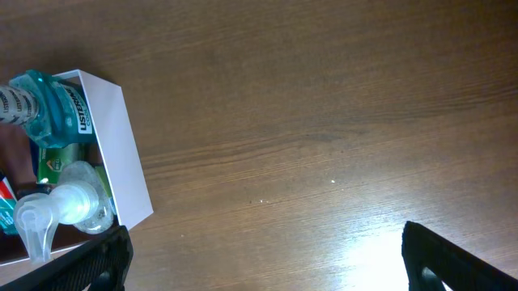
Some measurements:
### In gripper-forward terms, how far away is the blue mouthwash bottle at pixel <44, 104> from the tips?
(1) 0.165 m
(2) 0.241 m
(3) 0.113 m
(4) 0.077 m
(1)

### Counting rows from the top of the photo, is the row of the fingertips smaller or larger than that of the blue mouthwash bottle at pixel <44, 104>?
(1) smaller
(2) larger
(2)

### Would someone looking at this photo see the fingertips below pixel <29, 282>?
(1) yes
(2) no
(2)

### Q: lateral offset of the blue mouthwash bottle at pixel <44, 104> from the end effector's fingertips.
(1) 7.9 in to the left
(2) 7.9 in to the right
(1)

